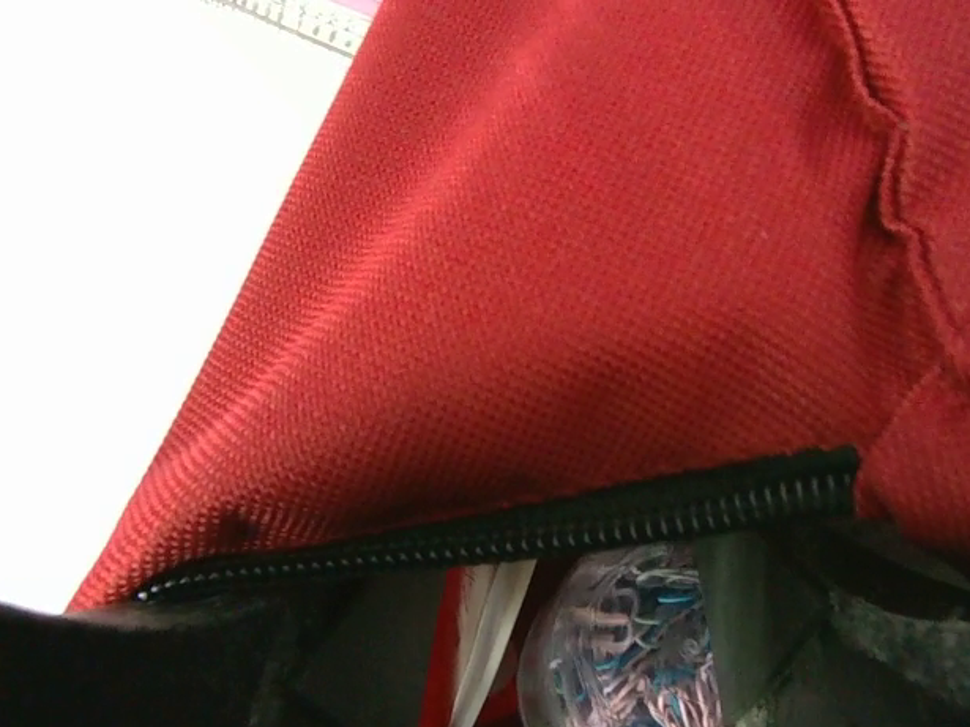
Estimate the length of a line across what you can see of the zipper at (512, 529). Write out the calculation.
Physical size ≈ 8.6 cm
Endpoints: (140, 586), (853, 478)
Size in the image = √((853 - 140)² + (586 - 478)²) = 721 px
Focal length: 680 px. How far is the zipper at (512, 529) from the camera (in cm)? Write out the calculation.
Depth = focal length × physical size / size in the image = 680 × 8.6 / 721 = 8.1 cm
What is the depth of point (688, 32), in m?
0.10
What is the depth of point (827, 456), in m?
0.08
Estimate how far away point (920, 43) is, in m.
0.09
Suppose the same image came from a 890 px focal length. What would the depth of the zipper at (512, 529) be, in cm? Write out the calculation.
Depth = focal length × physical size / size in the image = 890 × 8.6 / 721 = 10.6 cm
